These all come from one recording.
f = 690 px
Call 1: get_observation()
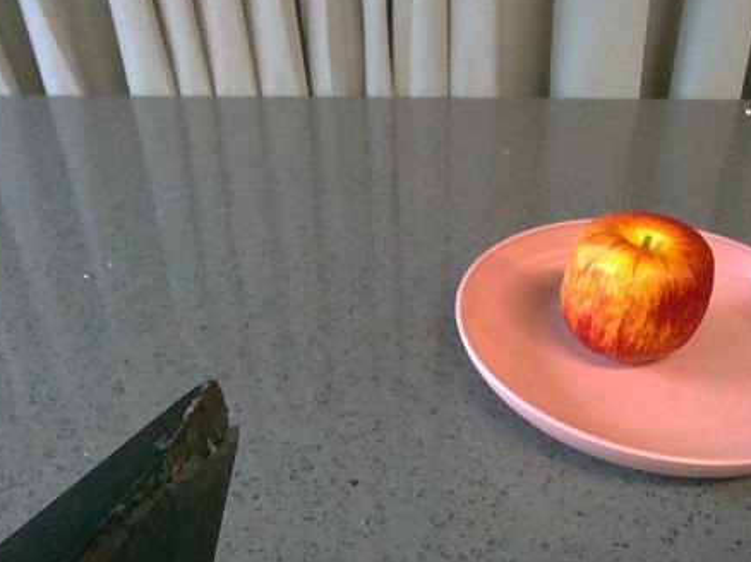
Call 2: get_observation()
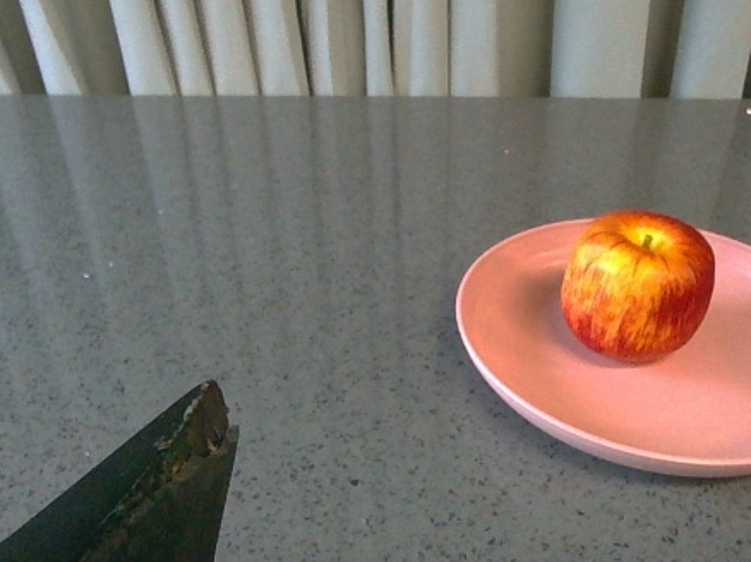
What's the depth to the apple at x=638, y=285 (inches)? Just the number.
11.9
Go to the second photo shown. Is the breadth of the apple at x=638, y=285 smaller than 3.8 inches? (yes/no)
yes
